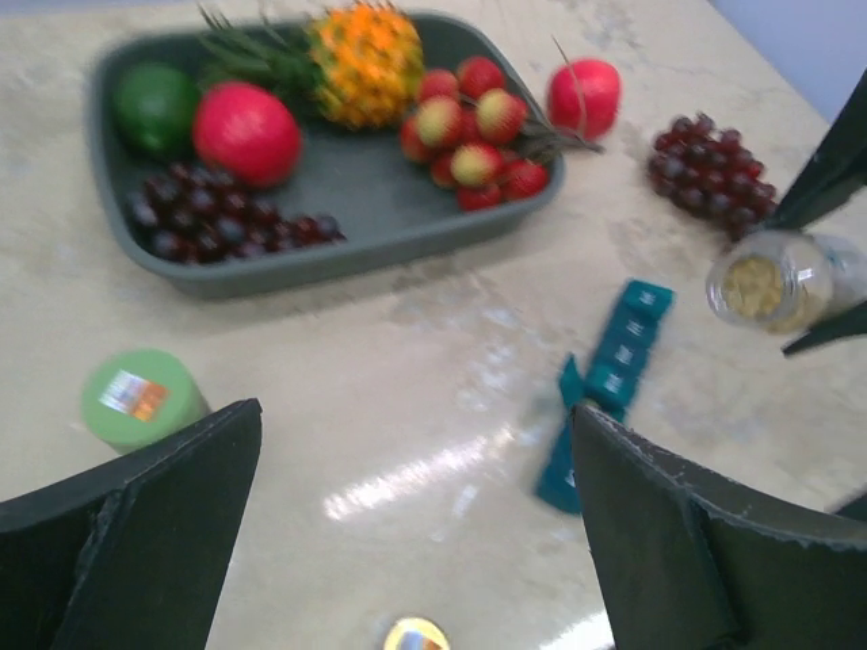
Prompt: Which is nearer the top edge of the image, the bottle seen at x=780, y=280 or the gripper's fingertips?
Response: The bottle seen at x=780, y=280 is nearer the top of the image than the gripper's fingertips.

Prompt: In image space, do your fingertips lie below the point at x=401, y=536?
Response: No.

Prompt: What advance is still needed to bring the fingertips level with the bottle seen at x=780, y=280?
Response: The bottle seen at x=780, y=280 lies ahead of the gripper tips, along the gripper axis, by 3.4 inches.

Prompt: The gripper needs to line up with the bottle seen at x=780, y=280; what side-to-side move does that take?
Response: The arm's lateral step to align the jaws with the bottle seen at x=780, y=280 is 6.2 inches right.

